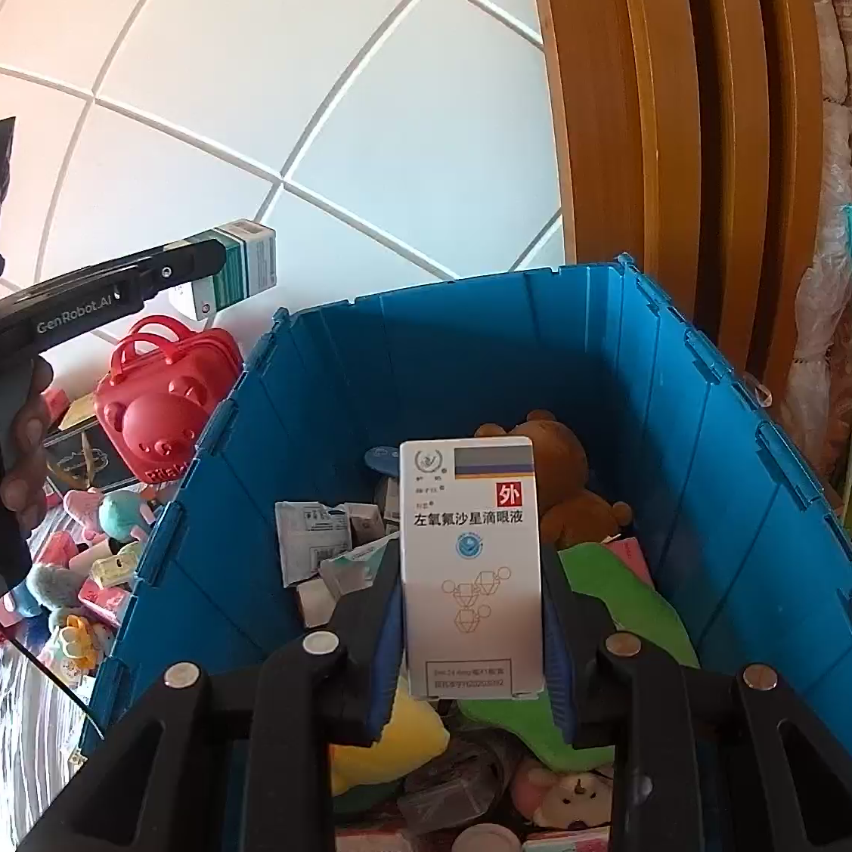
<question>Set the gripper width for the white eye-drop box at <469, 562>: how wide is it? A rough figure will do.</question>
<answer>3 centimeters.</answer>
<question>closest to cam between the white eye-drop box at <469, 562> and the brown teddy bear?</question>
<answer>The white eye-drop box.</answer>
<question>From this vantage point, how far off is the red bear-shaped case? A rough figure will do.</question>
<answer>65 centimeters.</answer>
<question>What's the depth to the dark gift box at <75, 456>? A rough figure will do.</question>
<answer>71 centimeters.</answer>
